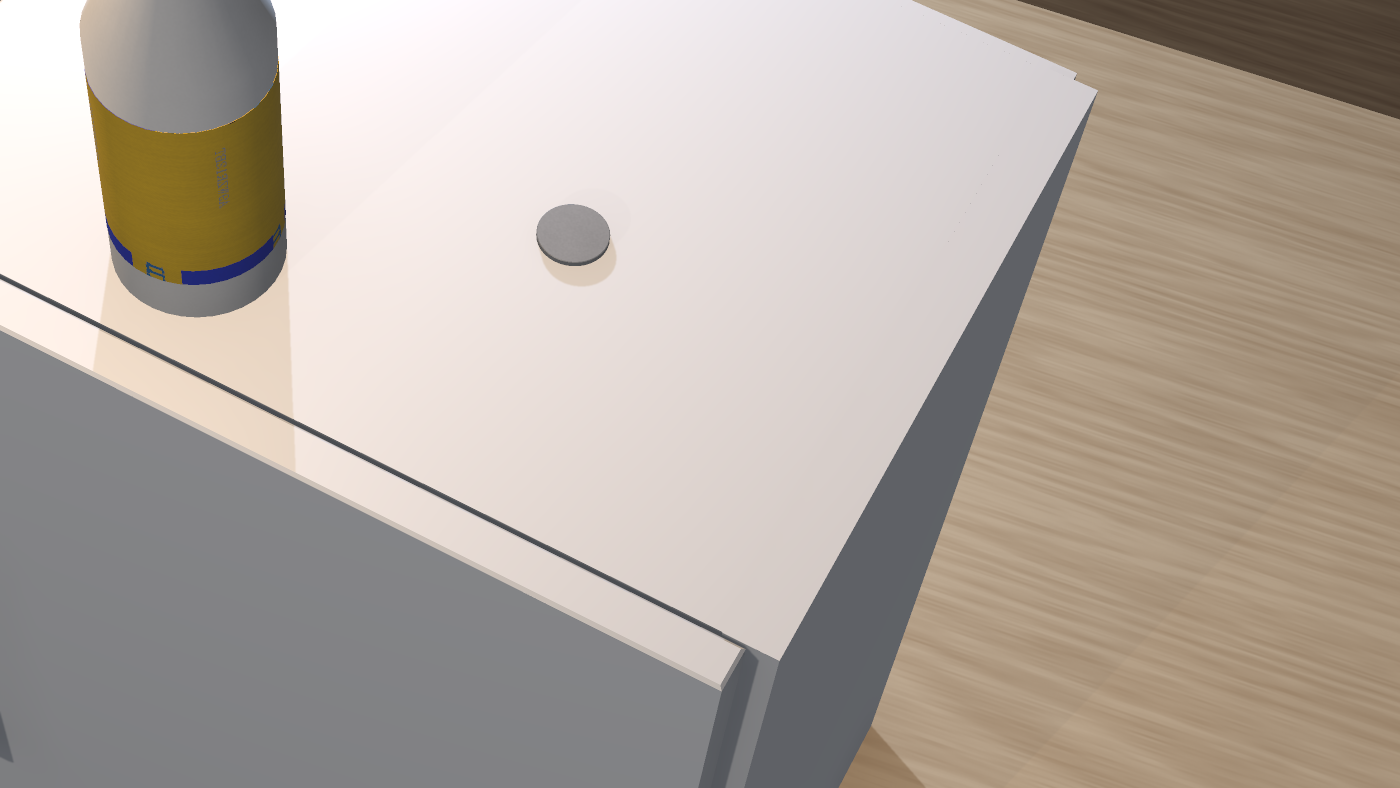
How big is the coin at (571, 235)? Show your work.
Real span ≈ 2.1 cm
Edge pixels: (536, 235), (609, 235)
Span in the image = 609 − 536 = 73 px
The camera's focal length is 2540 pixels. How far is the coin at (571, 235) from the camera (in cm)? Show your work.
Distance = focal length × real span ÷ span in the image = 2540 × 2.1 ÷ 73 = 73.1 cm
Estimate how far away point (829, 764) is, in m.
0.991
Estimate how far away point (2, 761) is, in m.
0.948
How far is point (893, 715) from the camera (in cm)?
113.1
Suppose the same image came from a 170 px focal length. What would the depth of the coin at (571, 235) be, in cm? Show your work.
Distance = focal length × real span ÷ span in the image = 170 × 2.1 ÷ 73 = 4.9 cm
